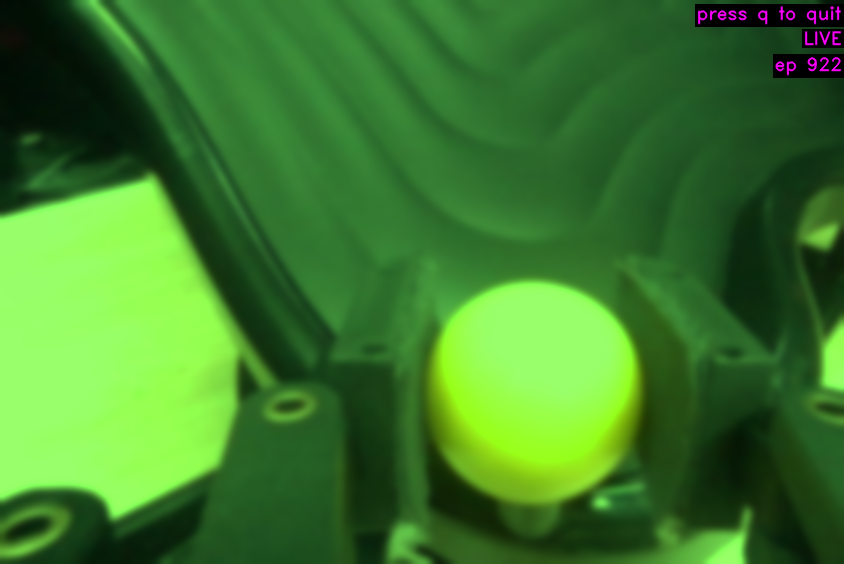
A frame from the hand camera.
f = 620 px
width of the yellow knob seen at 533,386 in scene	0.031 metres
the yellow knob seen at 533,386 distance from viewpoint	0.078 metres
